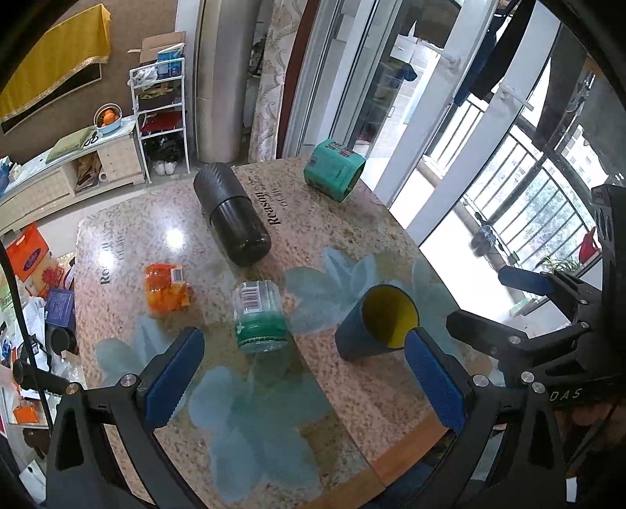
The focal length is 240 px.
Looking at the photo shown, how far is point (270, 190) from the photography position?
1.531 ft

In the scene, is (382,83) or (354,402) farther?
(382,83)

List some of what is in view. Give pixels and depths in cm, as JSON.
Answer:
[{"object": "granite table", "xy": [352, 219], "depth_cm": 47.4}]

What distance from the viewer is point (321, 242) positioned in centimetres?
42.4

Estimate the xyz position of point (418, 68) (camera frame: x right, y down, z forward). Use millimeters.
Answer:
(859, -1498, 1278)

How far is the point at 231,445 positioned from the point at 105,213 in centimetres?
47.0

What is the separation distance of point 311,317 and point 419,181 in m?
2.370

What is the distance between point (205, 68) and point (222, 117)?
0.369 meters

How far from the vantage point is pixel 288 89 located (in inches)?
49.17

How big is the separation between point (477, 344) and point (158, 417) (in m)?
0.153

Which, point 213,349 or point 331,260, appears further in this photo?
point 331,260

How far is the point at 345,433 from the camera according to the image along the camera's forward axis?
0.850 ft

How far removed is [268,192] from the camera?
0.464 meters

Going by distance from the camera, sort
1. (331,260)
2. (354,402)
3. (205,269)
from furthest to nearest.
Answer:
(331,260) > (205,269) > (354,402)

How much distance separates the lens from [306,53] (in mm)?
1062

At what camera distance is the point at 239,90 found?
1216 mm

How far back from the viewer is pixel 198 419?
9.06 inches

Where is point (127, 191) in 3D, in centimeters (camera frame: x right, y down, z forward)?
(-126.5, -48.5, 128.2)
